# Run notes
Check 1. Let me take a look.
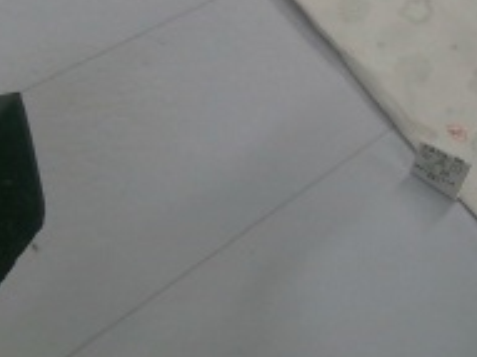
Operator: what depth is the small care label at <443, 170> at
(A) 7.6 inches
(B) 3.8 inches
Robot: A
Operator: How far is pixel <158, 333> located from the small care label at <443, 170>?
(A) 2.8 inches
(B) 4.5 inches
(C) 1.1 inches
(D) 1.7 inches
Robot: B
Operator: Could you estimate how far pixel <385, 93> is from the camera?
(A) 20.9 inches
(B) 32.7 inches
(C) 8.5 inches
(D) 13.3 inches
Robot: C
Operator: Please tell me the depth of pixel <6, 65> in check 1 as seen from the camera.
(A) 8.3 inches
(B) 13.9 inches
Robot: A
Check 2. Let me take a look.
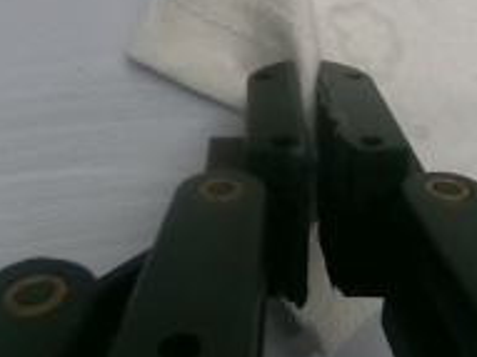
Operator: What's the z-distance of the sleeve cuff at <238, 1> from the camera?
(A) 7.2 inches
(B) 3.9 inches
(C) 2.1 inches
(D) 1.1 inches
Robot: B
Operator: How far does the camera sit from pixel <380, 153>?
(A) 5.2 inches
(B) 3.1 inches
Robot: B
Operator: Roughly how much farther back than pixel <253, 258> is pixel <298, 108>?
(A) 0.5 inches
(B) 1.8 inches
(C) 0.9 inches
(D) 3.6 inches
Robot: C
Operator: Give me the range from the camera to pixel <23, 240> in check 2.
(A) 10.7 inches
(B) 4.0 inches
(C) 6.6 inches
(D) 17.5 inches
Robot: B
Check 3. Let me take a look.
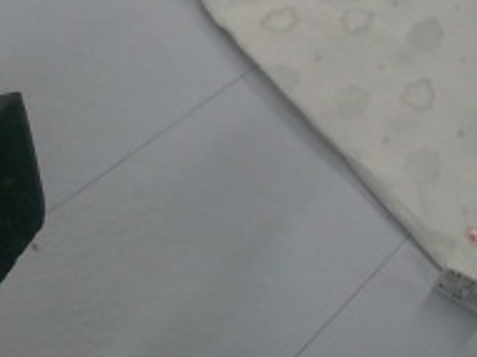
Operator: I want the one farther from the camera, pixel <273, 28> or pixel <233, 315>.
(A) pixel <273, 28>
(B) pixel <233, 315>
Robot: A
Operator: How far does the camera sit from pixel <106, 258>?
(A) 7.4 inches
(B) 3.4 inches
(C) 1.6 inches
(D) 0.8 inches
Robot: A
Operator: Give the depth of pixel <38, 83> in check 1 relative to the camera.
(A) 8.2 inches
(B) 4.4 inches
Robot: A
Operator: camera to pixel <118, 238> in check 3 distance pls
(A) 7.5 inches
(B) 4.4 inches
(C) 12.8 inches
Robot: A
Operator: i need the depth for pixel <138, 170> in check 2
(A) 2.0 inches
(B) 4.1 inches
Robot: B
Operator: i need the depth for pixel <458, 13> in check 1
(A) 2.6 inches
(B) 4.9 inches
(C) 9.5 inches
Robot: C
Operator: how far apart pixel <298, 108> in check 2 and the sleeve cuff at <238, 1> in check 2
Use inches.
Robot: 1.0 inches
